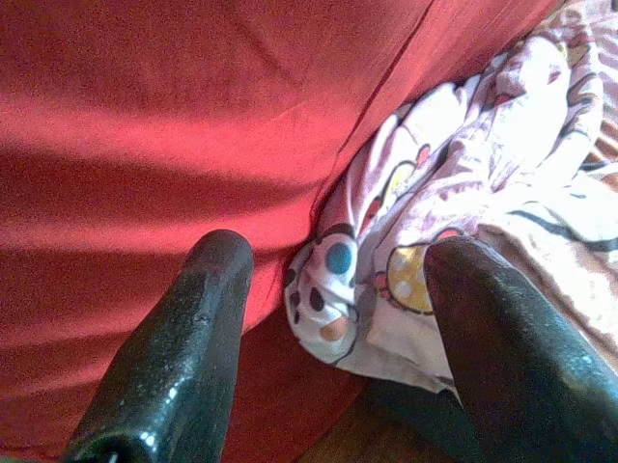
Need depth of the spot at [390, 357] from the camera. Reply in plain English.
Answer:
Along the camera's viewing axis, the spot at [390, 357] is 0.393 meters out.
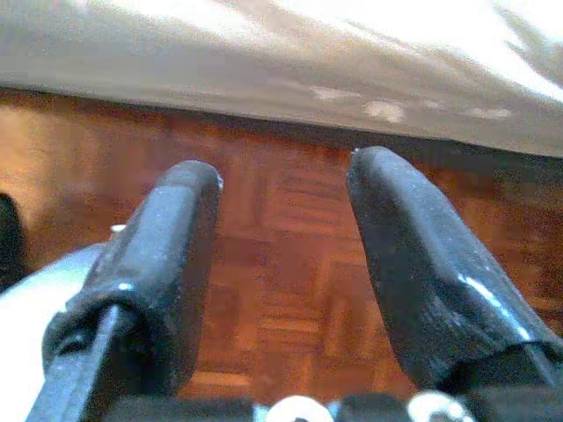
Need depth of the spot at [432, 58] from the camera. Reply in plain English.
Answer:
Along the camera's viewing axis, the spot at [432, 58] is 0.286 meters out.
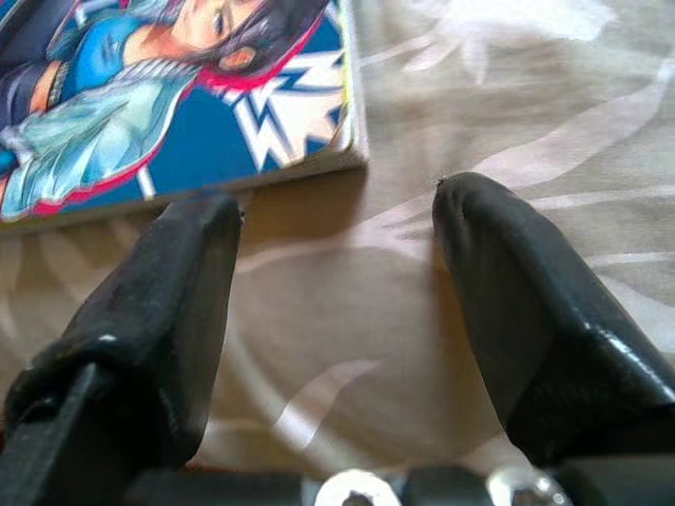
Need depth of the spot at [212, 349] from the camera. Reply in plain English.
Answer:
Along the camera's viewing axis, the spot at [212, 349] is 0.074 meters out.
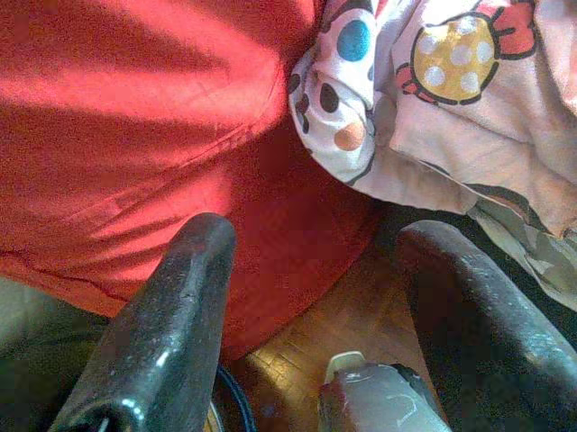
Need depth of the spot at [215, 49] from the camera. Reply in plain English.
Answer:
Along the camera's viewing axis, the spot at [215, 49] is 0.178 meters out.
